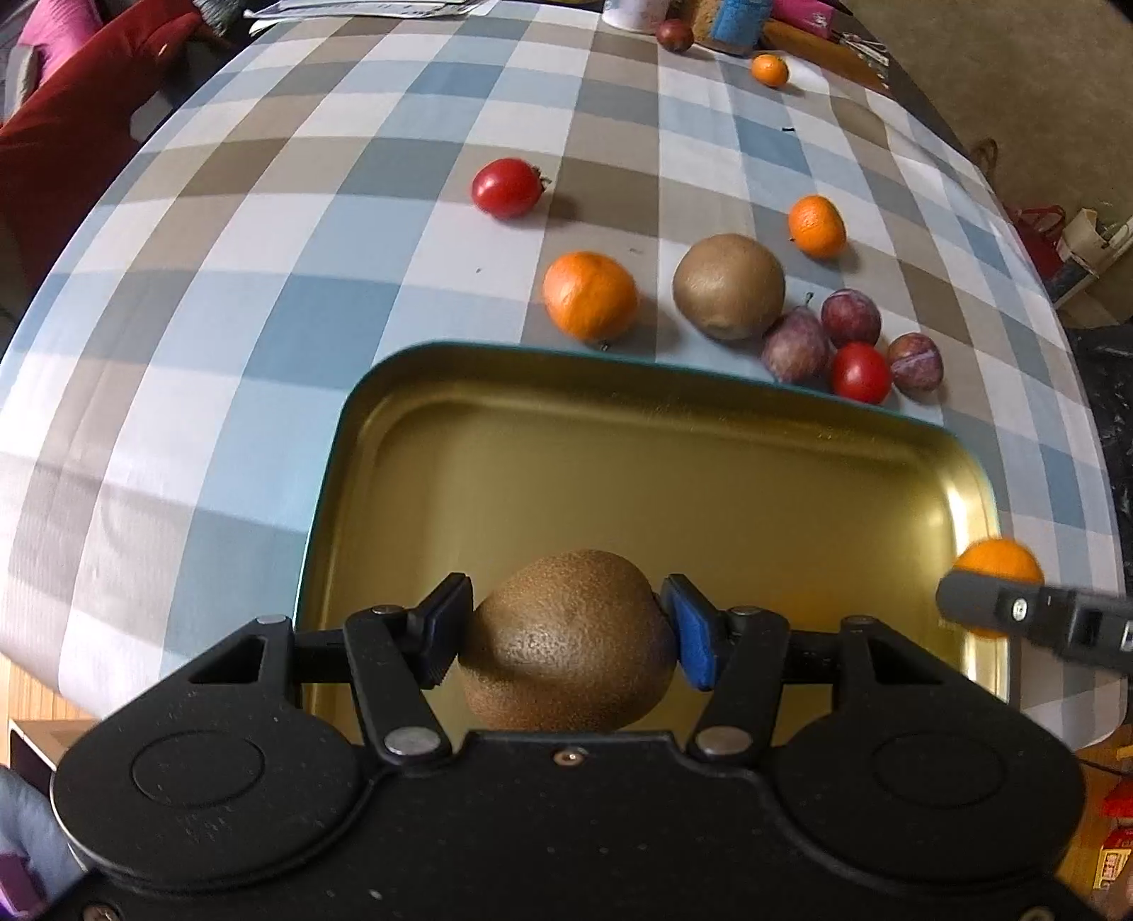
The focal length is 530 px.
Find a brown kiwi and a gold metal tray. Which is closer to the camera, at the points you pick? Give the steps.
Brown kiwi: at (572, 644), depth ≈ 11.5 cm
Gold metal tray: at (478, 462), depth ≈ 21.3 cm
Depths: 11.5 < 21.3
Answer: brown kiwi
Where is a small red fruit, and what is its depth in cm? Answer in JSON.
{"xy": [674, 33], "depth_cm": 37.7}
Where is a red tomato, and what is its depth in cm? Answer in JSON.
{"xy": [859, 372], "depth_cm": 23.7}
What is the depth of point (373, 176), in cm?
27.1
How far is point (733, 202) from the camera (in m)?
0.308
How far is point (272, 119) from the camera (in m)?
0.288
